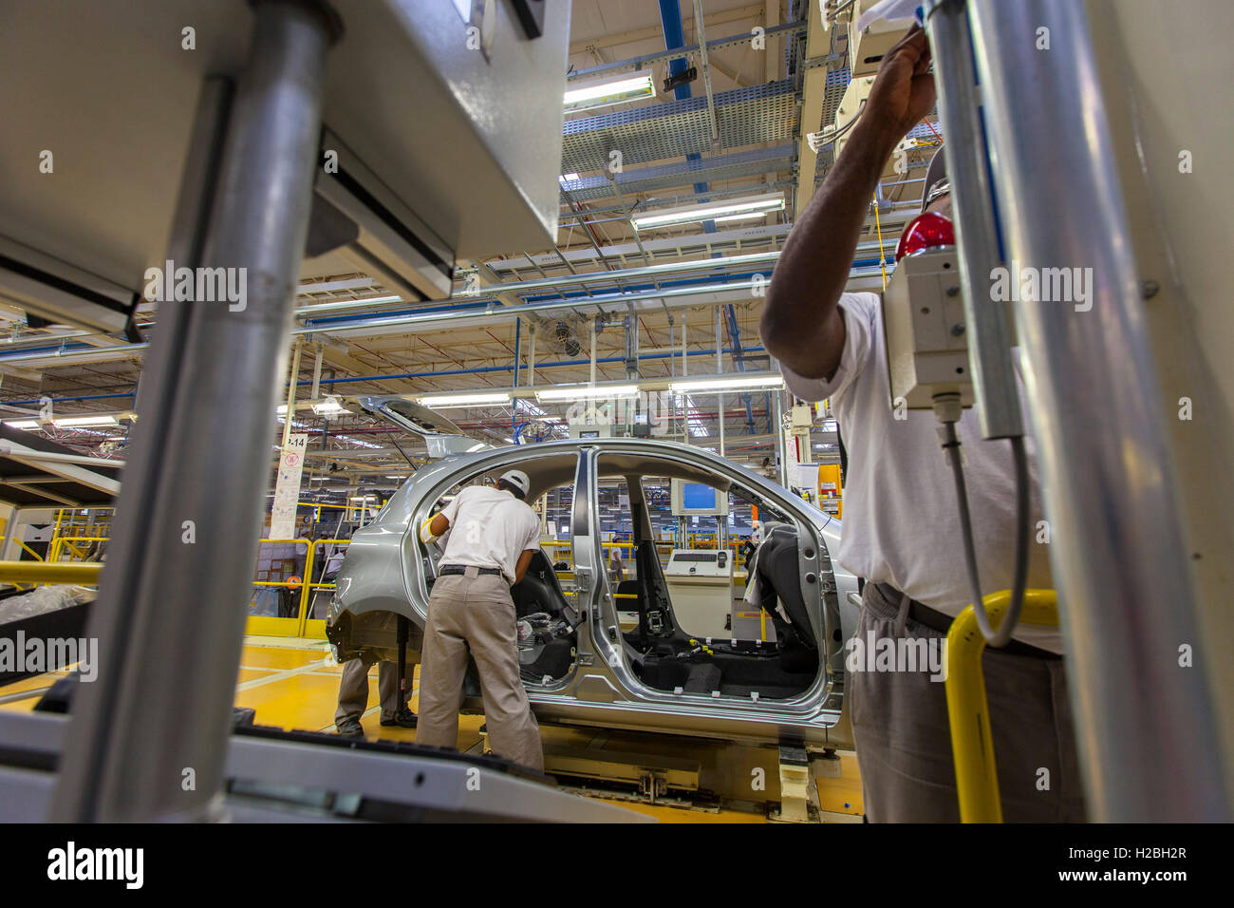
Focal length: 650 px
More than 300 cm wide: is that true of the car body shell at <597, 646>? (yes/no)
No
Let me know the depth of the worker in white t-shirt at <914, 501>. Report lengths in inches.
49.2 in
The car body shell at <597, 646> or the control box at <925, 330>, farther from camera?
The car body shell
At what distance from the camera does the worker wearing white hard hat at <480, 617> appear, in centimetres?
287.4 cm
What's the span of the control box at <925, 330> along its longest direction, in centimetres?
19.1 cm
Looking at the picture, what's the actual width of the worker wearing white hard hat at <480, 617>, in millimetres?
389 mm
